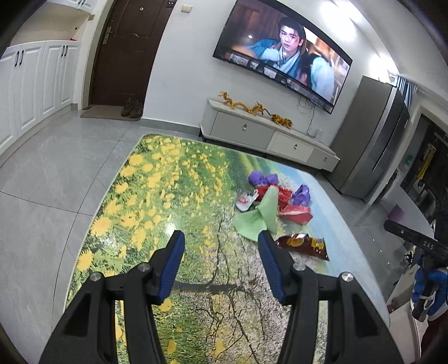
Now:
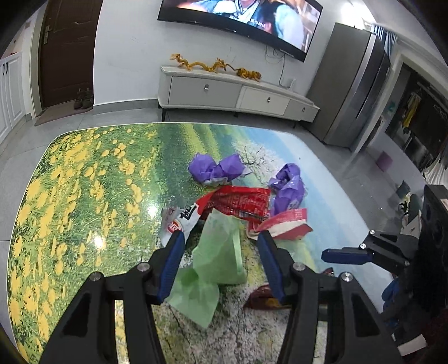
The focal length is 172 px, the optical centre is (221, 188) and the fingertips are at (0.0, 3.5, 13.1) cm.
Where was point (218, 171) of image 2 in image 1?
[265, 180]
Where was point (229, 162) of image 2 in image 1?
[271, 177]
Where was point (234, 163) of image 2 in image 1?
[274, 178]
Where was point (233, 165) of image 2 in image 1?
[273, 179]
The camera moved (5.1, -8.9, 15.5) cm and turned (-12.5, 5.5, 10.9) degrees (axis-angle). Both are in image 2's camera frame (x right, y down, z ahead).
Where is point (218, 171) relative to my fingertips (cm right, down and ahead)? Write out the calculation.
Match in image 1: (265, 180)
Lens distortion: small
Without the rotation = (265, 180) rotated by (12.5, -5.5, -10.9) degrees = (243, 135)
Parallax in y = 135 − 171 = -36 px
Pixels from centre = 135 − 188 = -53 px
Depth = (focal length × move down − pixels from centre × move ahead) / parallax = (172 × (-8.9) − (-53) × 15.5) / (-36) = (-1530.8 − (-821.5)) / (-36) = -709.3 / (-36) = 19.7 cm
Right of the camera = (x − centre x) × depth / focal length = (218 − 221) × 19.7 / 172 = -0.3 cm
Down from the camera = (y − centre y) × depth / focal length = (171 − 188) × 19.7 / 172 = -1.9 cm
Offset = (right, down, depth) − fingertips = (-0.3, -1.9, 19.7) − (0.0, 3.5, 13.1) = (-0.3, -5.4, 6.6) cm
Between the fingers? no
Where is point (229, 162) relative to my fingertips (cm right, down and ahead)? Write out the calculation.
Match in image 1: (271, 177)
Lens distortion: small
Without the rotation = (271, 177) rotated by (12.5, -5.5, -10.9) degrees = (249, 131)
Parallax in y = 131 − 162 = -31 px
Pixels from centre = 131 − 188 = -57 px
Depth = (focal length × move down − pixels from centre × move ahead) / parallax = (172 × (-8.9) − (-57) × 15.5) / (-31) = (-1530.8 − (-883.5)) / (-31) = -647.3 / (-31) = 20.9 cm
Right of the camera = (x − centre x) × depth / focal length = (229 − 221) × 20.9 / 172 = 1.0 cm
Down from the camera = (y − centre y) × depth / focal length = (162 − 188) × 20.9 / 172 = -3.2 cm
Offset = (right, down, depth) − fingertips = (1.0, -3.2, 20.9) − (0.0, 3.5, 13.1) = (1.0, -6.7, 7.8) cm
Between the fingers? no
